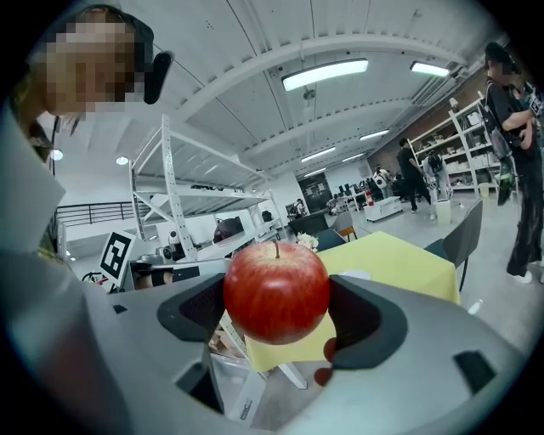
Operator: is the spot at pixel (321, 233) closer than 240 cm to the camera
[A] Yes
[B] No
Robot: [A]
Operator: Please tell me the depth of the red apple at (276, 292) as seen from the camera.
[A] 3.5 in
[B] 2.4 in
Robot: [B]
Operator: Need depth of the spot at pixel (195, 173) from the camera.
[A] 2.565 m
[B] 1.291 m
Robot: [B]
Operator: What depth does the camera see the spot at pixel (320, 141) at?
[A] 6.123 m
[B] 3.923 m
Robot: [B]
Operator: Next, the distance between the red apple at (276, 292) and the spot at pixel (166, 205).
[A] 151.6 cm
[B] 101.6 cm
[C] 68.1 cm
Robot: [B]
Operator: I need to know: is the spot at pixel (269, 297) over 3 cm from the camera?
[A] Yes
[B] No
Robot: [A]
